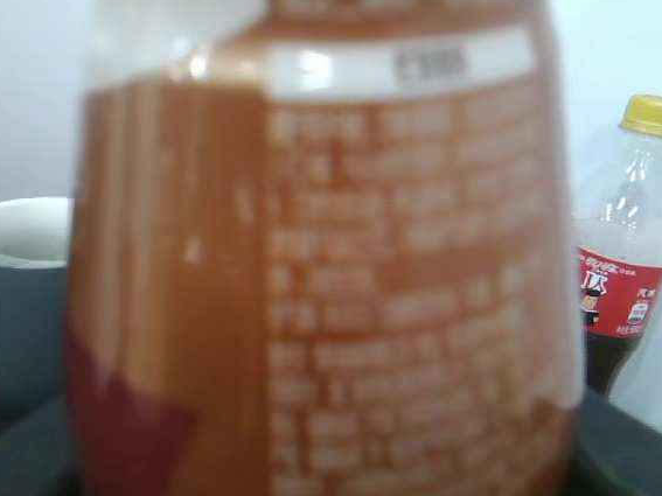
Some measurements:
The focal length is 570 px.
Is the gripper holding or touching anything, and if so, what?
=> A blurry orange-brown container is right in front of the camera, but I can't tell whether the gripper is touching it.
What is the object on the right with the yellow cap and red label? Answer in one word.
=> Bottle
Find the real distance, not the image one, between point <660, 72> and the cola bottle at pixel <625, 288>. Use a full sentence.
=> The real-world distance between point <660, 72> and the cola bottle at pixel <625, 288> is approximately 12.8 centimeters.
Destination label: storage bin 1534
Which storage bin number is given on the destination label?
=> The destination label gives storage bin 1534.
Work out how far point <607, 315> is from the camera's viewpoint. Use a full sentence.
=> Looking through the camera, point <607, 315> is about 31.5 centimeters away.
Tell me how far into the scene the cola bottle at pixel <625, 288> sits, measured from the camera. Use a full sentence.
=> The camera depth at the cola bottle at pixel <625, 288> is 31.3 centimeters.
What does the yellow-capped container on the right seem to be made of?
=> It seems to be made of clear plastic.
